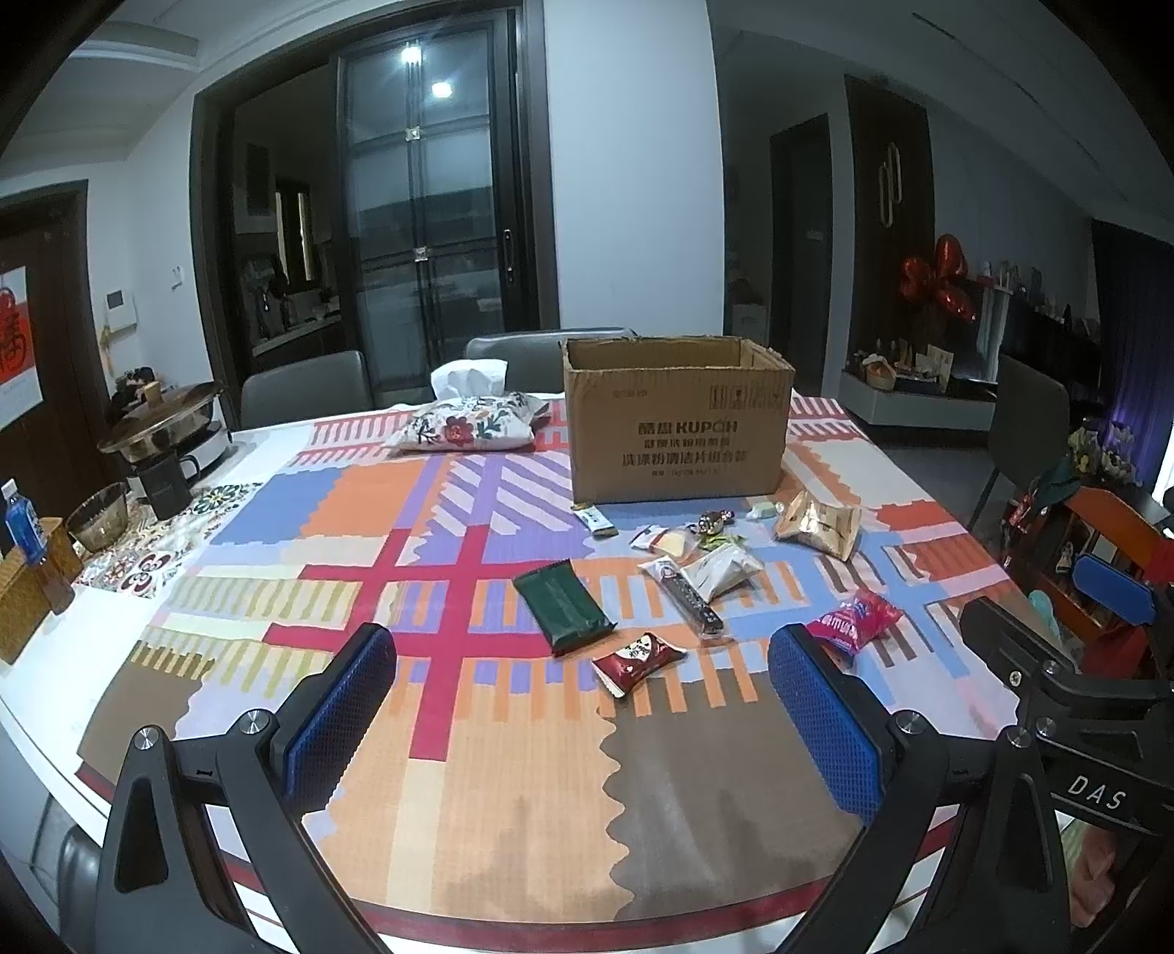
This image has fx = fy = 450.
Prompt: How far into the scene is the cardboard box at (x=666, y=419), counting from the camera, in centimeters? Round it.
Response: It's 44 centimeters away.

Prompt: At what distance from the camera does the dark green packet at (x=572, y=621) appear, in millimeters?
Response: Depth: 330 millimeters.

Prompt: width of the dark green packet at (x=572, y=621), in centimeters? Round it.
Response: Somewhere near 5 centimeters.

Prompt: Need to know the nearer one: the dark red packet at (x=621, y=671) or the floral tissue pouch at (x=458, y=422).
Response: The dark red packet is closest.

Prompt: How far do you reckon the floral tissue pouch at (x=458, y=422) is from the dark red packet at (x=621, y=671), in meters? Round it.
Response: Roughly 0.44 meters.

